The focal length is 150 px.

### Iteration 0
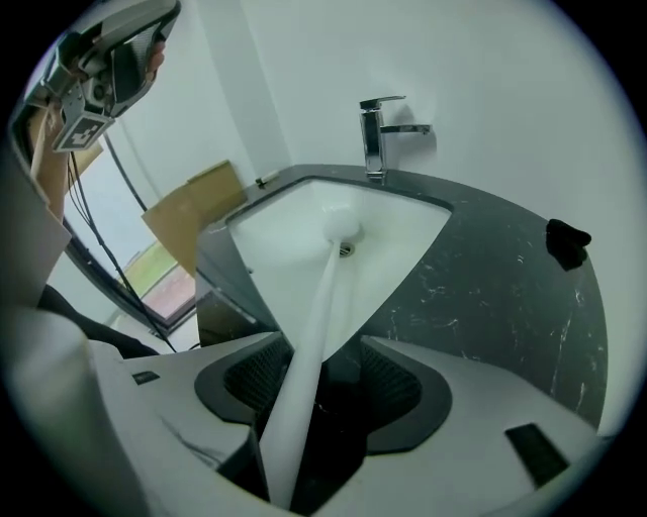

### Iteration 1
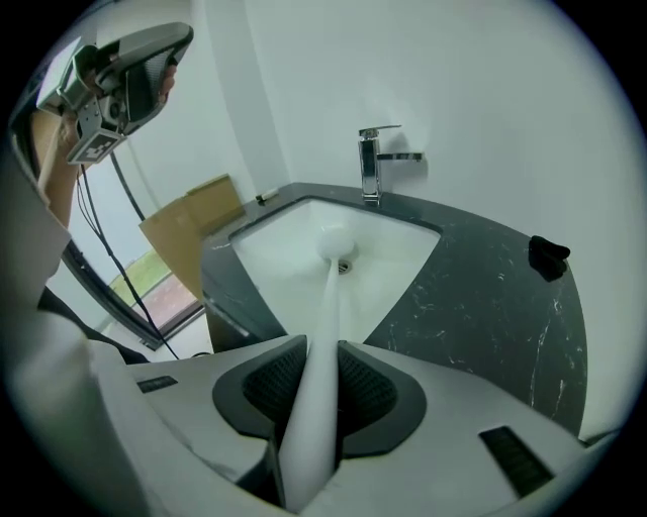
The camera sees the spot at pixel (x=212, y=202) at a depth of 84.8 cm.
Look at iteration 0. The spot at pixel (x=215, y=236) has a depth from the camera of 33.0 cm.
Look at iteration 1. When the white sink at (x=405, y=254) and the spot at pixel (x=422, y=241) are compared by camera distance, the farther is the white sink at (x=405, y=254).
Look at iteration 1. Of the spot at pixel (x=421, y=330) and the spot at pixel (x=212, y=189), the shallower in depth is the spot at pixel (x=421, y=330).
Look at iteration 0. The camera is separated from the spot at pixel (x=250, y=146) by 59.5 cm.
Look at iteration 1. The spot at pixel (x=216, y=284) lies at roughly 25.3 cm from the camera.
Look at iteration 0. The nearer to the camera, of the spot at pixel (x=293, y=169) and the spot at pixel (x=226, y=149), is the spot at pixel (x=293, y=169).
